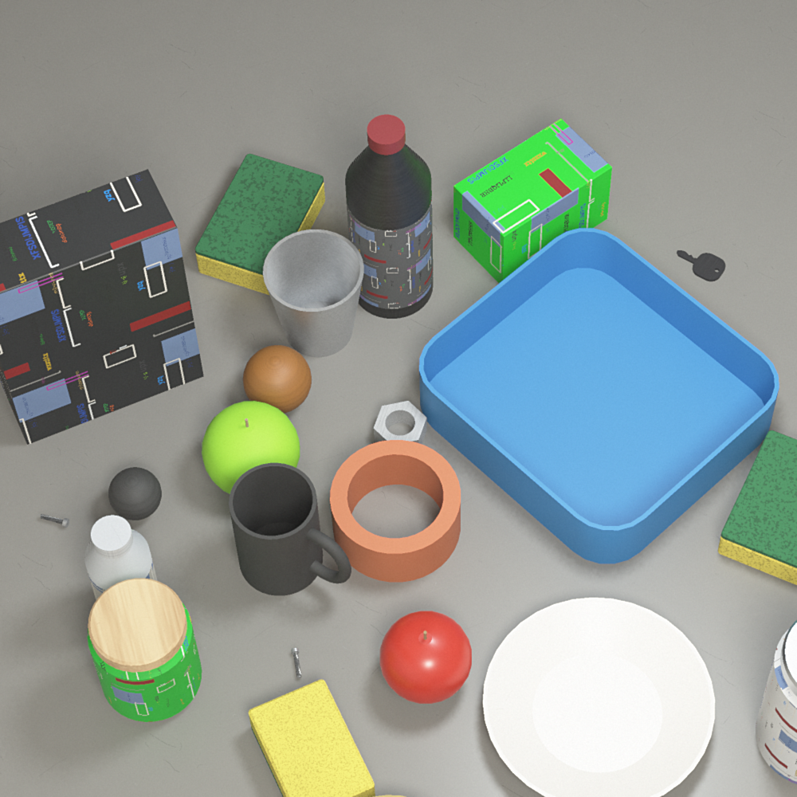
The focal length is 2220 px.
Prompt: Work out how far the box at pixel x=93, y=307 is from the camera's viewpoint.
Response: 1.73 m.

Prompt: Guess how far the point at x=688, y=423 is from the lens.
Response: 1.83 m.

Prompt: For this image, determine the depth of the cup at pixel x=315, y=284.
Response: 1.89 m.

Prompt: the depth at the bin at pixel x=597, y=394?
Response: 1.85 m.

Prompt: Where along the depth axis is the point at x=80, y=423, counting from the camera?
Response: 1.85 m.

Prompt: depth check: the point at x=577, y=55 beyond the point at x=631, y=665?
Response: Yes.

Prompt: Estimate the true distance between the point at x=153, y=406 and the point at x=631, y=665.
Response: 0.45 m.

